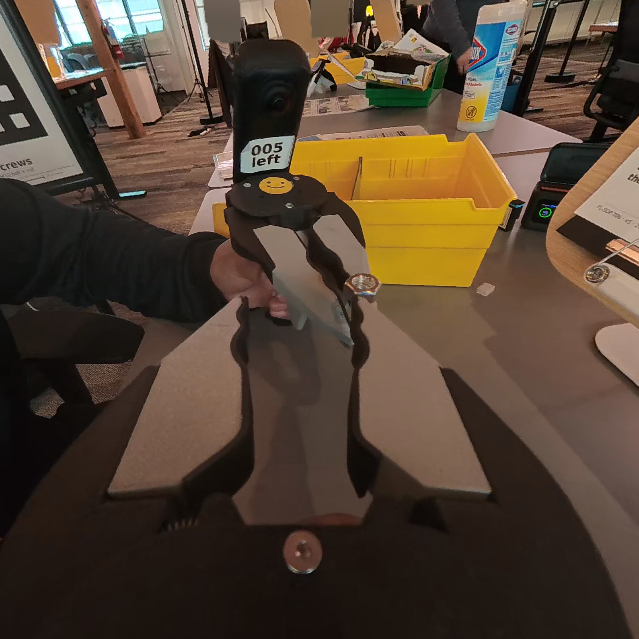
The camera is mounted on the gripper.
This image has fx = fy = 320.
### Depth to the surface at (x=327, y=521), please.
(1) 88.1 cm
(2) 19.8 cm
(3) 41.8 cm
2

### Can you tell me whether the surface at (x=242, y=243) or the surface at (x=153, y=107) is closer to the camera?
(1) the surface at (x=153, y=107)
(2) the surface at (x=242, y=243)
2

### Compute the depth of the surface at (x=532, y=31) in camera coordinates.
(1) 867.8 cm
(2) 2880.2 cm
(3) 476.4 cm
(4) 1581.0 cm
3

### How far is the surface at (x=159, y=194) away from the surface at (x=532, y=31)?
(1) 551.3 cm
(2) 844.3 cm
1

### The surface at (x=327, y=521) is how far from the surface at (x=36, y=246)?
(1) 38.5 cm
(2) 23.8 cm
1

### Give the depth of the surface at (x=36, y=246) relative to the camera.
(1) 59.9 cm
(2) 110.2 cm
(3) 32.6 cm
3

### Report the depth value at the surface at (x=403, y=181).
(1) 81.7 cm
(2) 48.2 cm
2

